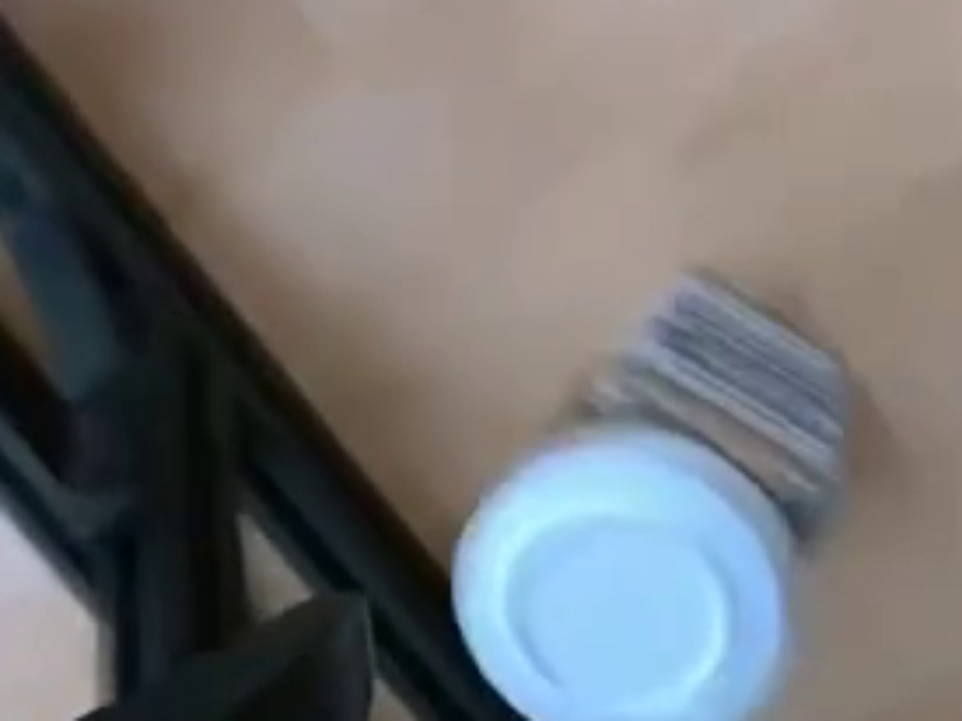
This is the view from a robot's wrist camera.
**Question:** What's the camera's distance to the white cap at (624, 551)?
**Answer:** Approximately 0.146 metres.

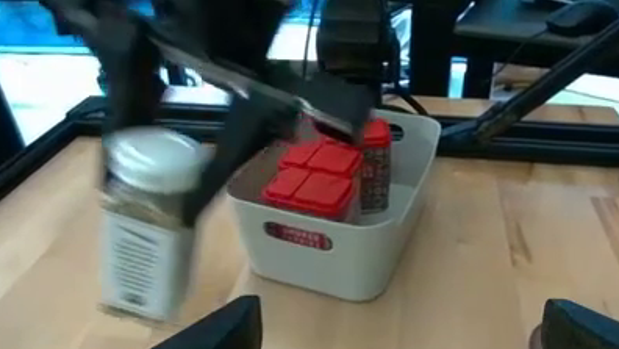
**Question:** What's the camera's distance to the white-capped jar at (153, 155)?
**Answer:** Approximately 0.253 metres.

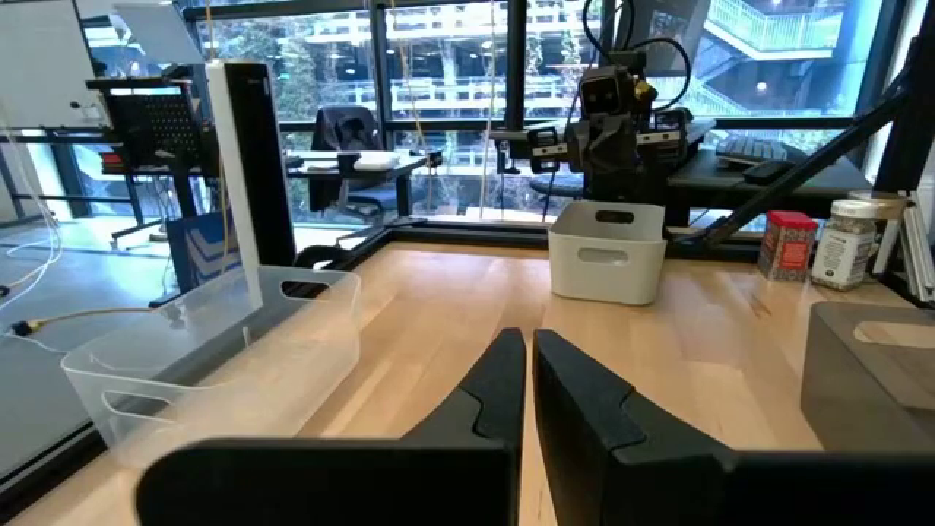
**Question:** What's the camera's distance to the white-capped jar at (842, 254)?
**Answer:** Approximately 0.568 metres.

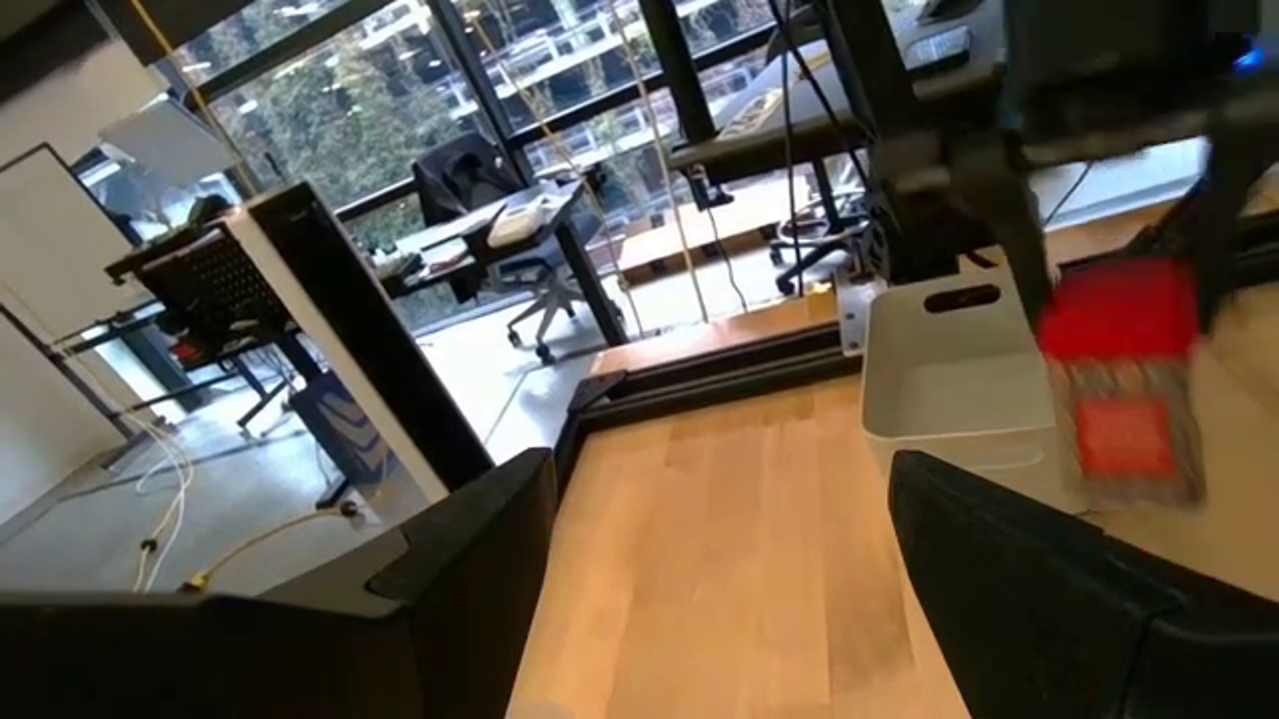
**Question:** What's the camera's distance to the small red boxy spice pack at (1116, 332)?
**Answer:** Approximately 0.230 metres.

